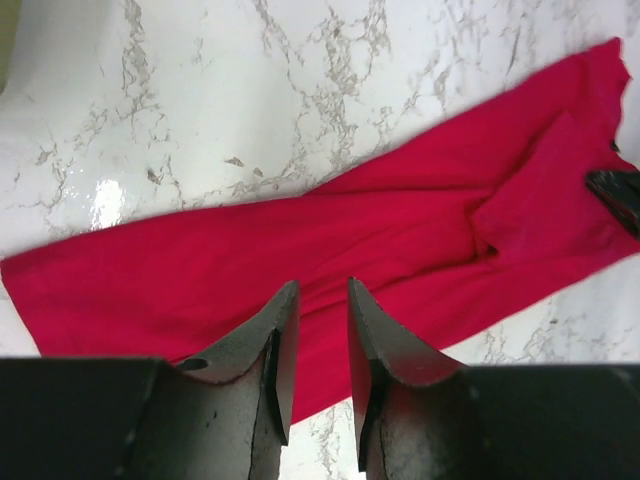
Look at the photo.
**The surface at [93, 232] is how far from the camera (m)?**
0.285 m

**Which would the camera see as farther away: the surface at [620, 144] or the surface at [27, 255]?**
the surface at [620, 144]

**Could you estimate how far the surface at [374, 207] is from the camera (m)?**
0.350 m

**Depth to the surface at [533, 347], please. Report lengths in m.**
0.458 m

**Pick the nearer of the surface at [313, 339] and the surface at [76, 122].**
the surface at [76, 122]

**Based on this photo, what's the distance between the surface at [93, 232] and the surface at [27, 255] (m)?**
0.044 m

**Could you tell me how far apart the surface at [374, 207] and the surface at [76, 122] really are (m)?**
0.239 m

